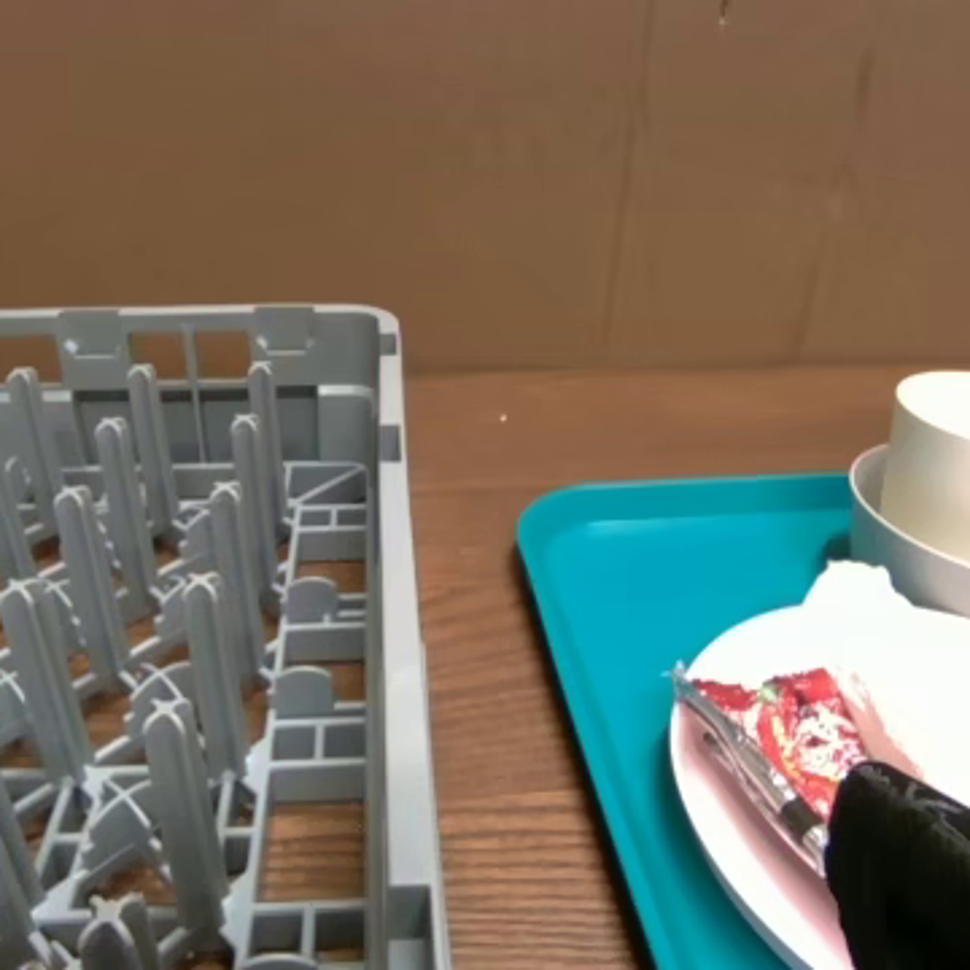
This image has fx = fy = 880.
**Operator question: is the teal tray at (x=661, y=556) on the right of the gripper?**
yep

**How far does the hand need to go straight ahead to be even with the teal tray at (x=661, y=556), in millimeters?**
296 millimeters

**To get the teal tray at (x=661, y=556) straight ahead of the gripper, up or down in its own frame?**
down

